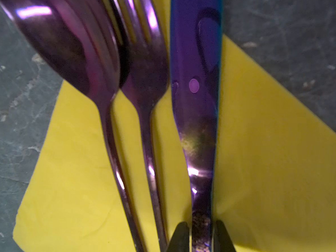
- distance from camera to the dark purple spoon at [58, 31]? Round it.
- Looks like 0.07 m.
- What is the depth value of the point at [236, 150]? Round it.
- 0.08 m or so.
- What's the front-to-back distance from the point at [224, 58] to the point at [14, 244], relative to the camera? Round it.
- 0.11 m, approximately.
- Guess how far the point at [254, 8] is from the lens. Round it.
- Looks like 0.06 m.
- How far do you reckon the dark purple spoon at [58, 31] is from the point at [153, 6]? Round it.
- roughly 0.03 m
